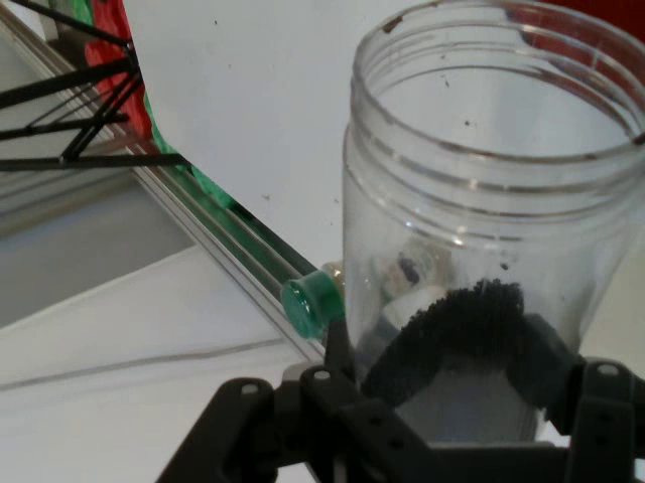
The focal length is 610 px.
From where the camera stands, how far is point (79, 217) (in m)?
1.065

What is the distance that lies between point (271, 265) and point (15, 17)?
1.453 m

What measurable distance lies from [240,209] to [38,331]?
320mm

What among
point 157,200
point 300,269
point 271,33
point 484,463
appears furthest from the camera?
point 157,200

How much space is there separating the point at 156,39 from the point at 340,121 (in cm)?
34.5

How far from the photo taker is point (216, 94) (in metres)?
0.589

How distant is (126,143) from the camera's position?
1.114 meters

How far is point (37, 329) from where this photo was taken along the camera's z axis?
0.842 meters

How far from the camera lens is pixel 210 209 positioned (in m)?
0.903

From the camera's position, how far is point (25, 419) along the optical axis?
720mm

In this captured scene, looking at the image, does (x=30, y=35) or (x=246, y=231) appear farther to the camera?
(x=30, y=35)

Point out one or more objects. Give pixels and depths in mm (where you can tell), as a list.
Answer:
- spice bottle [312, 302]: 327 mm
- clear jar [484, 231]

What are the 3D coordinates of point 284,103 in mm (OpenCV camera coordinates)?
(-29, -109, 476)

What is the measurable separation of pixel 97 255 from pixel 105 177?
0.212 metres

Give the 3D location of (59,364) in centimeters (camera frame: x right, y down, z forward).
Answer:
(-33.3, 15.6, 78.3)

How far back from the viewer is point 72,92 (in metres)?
1.297

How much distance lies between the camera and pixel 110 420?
703mm

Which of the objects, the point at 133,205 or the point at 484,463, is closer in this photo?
the point at 484,463
